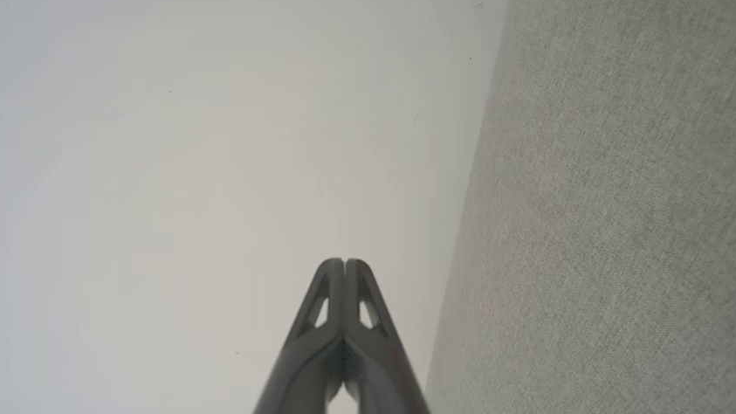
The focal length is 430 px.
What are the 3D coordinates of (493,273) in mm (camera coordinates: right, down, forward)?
(90, 48, 315)

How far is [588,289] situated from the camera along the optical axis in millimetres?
205

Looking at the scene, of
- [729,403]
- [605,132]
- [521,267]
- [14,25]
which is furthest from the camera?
[14,25]

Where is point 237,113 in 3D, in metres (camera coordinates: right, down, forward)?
(-0.173, -0.123, 0.557)

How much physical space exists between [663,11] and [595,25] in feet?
0.143

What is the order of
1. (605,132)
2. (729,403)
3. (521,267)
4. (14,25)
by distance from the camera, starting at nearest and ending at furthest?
(729,403) < (605,132) < (521,267) < (14,25)

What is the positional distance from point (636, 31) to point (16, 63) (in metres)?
0.628

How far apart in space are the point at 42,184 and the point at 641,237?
26.40 inches

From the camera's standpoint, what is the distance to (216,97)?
21.42 inches

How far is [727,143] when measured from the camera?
0.451ft

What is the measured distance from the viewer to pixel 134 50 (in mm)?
501

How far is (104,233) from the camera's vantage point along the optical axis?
0.599 metres

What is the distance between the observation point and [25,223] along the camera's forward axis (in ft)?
1.881

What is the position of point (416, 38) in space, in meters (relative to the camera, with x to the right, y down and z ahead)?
(0.063, -0.213, 0.547)

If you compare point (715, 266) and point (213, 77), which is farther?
point (213, 77)

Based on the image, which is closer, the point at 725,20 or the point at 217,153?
the point at 725,20

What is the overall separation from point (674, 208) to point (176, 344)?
2.380 feet

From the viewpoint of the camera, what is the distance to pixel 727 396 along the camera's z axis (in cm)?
13.7

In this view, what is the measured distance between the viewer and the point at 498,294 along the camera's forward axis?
11.96 inches

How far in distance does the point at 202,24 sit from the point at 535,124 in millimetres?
424

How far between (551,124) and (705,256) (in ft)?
0.377

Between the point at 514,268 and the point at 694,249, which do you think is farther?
the point at 514,268

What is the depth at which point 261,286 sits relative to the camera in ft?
2.194
